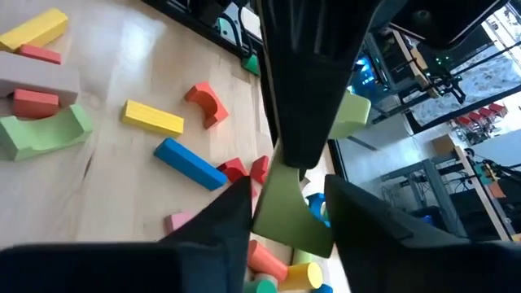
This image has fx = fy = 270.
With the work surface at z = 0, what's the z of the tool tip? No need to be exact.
218 millimeters

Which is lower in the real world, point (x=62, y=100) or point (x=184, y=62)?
point (x=184, y=62)

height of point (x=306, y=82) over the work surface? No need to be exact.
250 millimeters

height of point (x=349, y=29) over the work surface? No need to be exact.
267 millimeters

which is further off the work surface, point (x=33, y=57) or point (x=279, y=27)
point (x=279, y=27)

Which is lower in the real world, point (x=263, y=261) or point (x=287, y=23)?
point (x=263, y=261)

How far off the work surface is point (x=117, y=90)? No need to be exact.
0 millimeters

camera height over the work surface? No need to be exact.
287 millimeters

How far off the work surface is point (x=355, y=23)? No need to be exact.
270 millimeters

